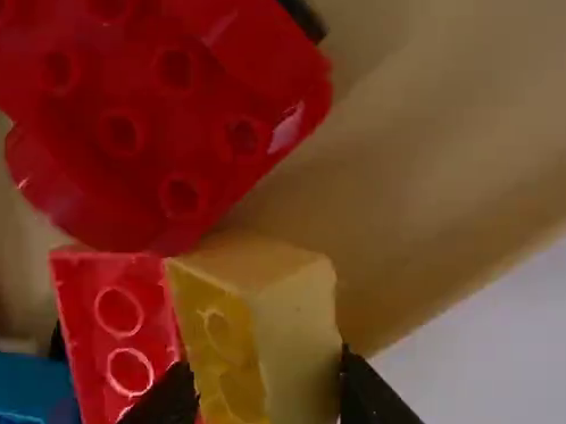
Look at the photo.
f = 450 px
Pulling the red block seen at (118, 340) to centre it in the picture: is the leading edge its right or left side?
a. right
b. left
a
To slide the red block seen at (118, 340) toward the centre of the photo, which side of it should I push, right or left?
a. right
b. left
b
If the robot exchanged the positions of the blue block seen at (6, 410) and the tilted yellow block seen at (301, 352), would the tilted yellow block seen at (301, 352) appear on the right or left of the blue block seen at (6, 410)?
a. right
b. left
b
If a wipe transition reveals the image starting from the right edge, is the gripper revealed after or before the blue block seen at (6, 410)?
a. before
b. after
a
